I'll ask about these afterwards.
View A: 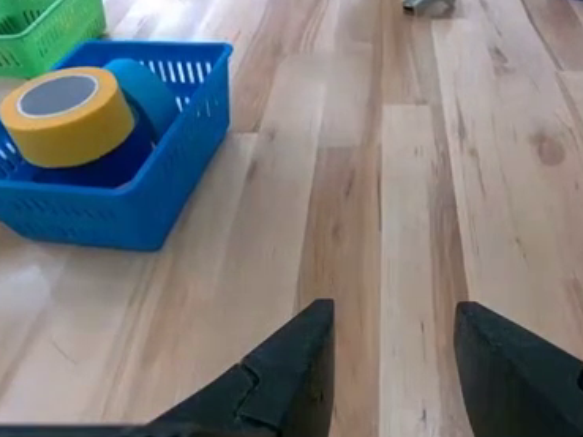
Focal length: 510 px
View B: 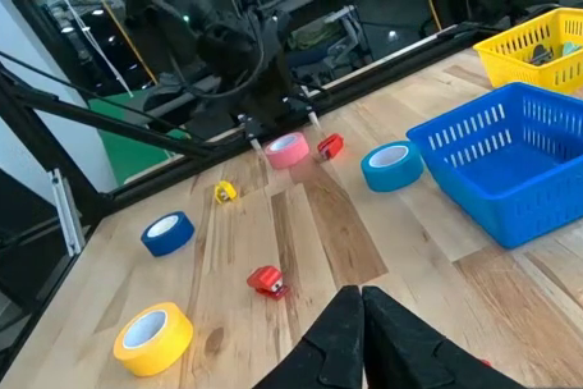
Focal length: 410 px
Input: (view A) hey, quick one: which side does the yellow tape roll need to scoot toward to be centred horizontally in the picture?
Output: Right
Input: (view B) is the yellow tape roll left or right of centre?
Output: Left
